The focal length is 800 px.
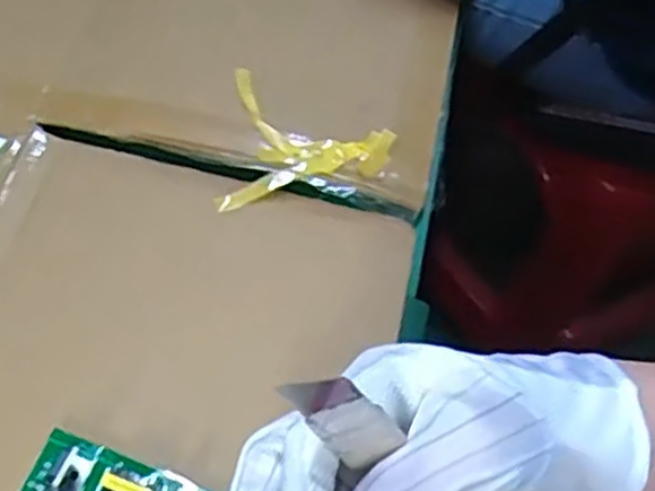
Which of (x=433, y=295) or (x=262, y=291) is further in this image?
(x=433, y=295)

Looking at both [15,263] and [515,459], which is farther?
[15,263]

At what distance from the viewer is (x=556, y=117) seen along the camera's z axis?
2.564 ft

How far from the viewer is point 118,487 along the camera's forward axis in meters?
0.297

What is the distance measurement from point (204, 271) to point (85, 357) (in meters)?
0.068

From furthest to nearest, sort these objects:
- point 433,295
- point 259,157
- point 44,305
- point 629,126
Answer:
point 433,295, point 629,126, point 259,157, point 44,305

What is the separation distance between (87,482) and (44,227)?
126 millimetres

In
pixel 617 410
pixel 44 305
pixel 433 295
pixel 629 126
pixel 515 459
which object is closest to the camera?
pixel 515 459

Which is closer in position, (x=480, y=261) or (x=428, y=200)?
(x=428, y=200)

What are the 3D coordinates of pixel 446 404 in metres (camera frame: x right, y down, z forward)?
(0.038, 0.051, 0.260)

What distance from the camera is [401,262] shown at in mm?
389

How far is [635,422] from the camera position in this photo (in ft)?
0.956

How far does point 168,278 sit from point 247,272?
3.8 cm

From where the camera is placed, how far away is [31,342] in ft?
1.172

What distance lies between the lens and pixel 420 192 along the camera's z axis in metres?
0.408

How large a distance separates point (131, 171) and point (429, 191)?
15.1 centimetres

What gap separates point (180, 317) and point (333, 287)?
0.243 feet

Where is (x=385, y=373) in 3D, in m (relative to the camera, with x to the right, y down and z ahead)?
(0.019, 0.042, 0.268)

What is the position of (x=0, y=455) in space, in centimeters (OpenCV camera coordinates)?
(-13.7, 8.8, 33.2)

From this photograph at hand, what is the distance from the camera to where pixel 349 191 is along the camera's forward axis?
0.396 metres

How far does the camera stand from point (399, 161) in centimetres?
41.3

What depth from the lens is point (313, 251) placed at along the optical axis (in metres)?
0.389

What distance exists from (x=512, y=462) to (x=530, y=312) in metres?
0.826
